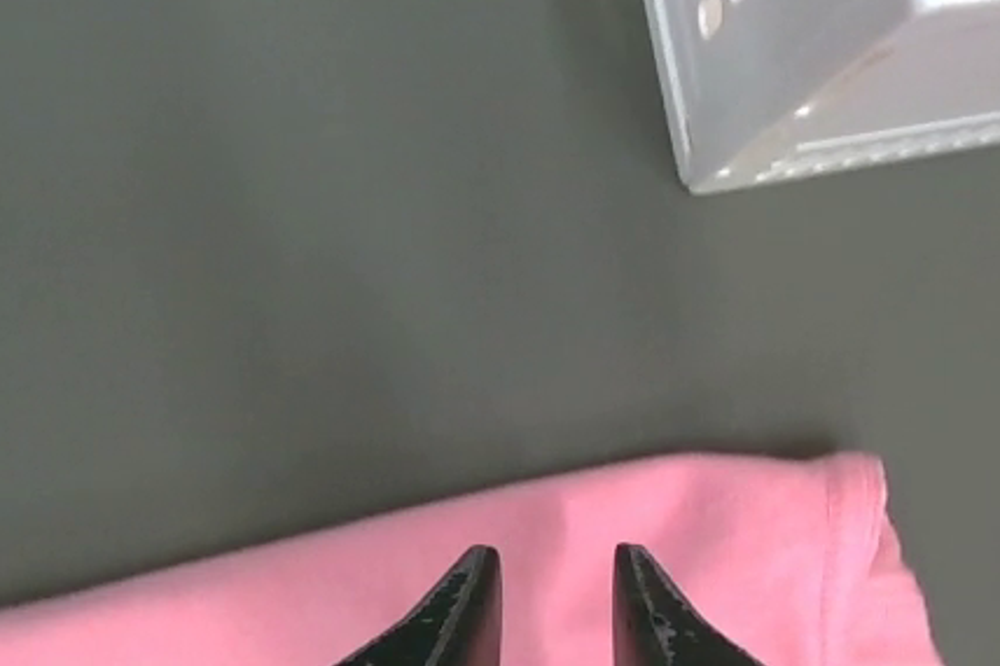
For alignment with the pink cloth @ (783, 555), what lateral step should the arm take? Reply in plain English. The side offset from the fingertips to the pink cloth @ (783, 555) works out to 4.4 centimetres to the right.
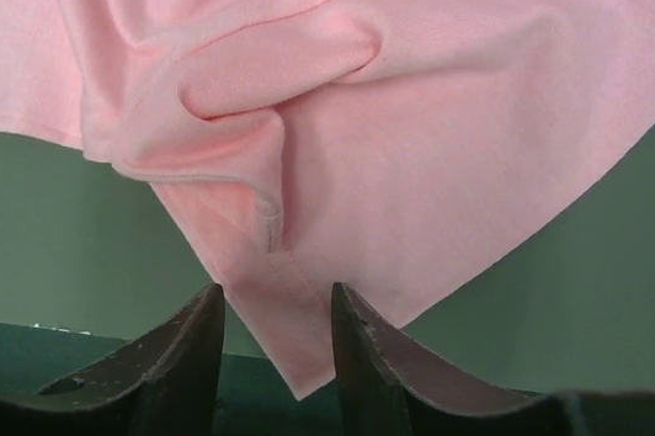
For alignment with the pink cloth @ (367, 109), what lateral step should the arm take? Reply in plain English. The side offset from the fingertips to the pink cloth @ (367, 109) works out to 2.9 centimetres to the right.
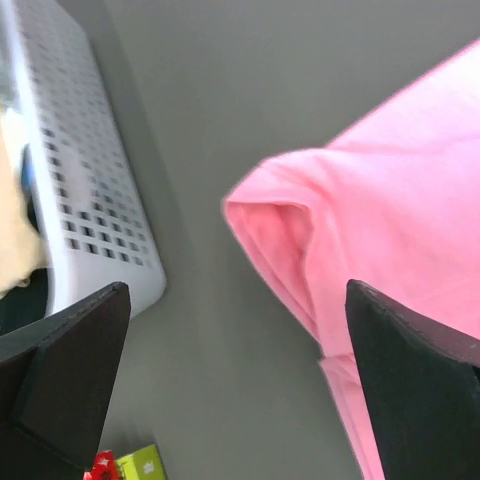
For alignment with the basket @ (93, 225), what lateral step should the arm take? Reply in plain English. The side offset from the fingertips to the basket @ (93, 225) works out to 8.1 centimetres to the left.
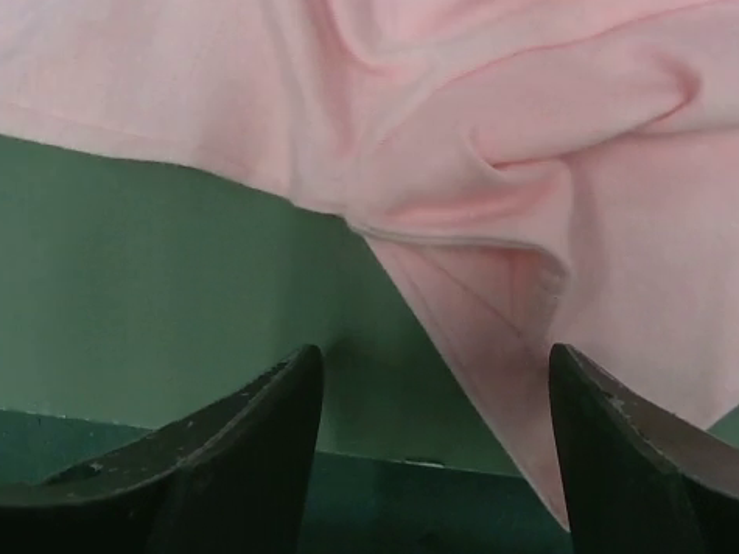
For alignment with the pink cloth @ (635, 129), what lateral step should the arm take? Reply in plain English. The side offset from the fingertips to the pink cloth @ (635, 129) works out to 4.8 centimetres to the right.
